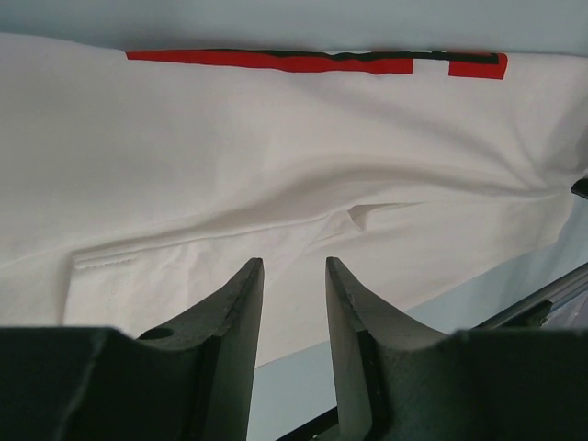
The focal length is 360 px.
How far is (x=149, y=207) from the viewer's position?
17.1 centimetres

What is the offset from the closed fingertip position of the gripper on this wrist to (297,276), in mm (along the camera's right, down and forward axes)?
(2, 22, 102)

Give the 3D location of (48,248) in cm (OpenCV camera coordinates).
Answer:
(-11.2, 1.3, 15.8)

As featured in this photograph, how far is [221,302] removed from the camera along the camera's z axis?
0.310 feet

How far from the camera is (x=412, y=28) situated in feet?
0.69

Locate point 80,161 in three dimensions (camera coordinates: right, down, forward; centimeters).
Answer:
(-9.0, -2.4, 14.6)

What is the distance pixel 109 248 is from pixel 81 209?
0.082 feet

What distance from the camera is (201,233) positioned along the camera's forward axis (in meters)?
0.19

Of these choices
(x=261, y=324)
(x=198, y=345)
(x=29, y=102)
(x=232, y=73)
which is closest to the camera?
(x=198, y=345)

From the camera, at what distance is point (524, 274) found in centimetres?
50.7

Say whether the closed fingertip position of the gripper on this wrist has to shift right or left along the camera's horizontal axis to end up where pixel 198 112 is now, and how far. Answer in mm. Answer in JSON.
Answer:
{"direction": "left", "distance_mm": 42}

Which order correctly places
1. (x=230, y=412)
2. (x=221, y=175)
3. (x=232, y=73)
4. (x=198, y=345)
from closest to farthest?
1. (x=198, y=345)
2. (x=230, y=412)
3. (x=232, y=73)
4. (x=221, y=175)

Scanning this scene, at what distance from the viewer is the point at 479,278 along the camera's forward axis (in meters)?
0.43

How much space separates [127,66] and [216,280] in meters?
0.12

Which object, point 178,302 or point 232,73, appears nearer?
point 232,73

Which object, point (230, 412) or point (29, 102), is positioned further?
point (29, 102)

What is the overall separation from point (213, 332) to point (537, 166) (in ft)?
1.33

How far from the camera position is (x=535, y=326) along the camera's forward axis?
60.6 cm

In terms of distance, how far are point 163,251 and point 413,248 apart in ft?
0.71

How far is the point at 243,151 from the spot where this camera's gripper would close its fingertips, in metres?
0.07

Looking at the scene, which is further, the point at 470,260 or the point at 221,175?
the point at 470,260

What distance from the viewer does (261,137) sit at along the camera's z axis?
0.18 metres

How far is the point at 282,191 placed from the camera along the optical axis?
0.21 meters

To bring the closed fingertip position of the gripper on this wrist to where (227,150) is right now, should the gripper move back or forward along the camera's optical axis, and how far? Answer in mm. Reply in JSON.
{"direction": "forward", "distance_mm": 26}

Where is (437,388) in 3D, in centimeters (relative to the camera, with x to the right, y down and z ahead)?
(1.8, 2.2, 4.5)
